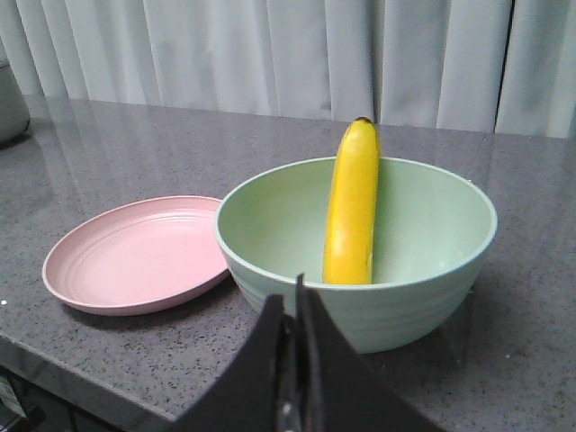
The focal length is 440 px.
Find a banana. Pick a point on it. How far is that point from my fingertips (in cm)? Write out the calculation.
Where the fingertips would meet: pixel (296, 327), depth ≈ 11.7 cm
Banana: pixel (348, 243), depth ≈ 35.5 cm
Forward = object depth - fingertip depth = 35.5 - 11.7 = 23.8 cm
Right of the fingertips ≈ 4.8 cm
Down from the fingertips ≈ -0.2 cm
Total distance = √(forward² + right² + down²) = √(23.8² + 4.8² + (-0.2)²) = 24.3 cm
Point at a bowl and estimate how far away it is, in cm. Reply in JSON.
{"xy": [435, 227], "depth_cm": 37.5}
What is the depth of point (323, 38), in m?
0.78
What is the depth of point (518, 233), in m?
0.46
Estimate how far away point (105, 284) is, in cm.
42.0
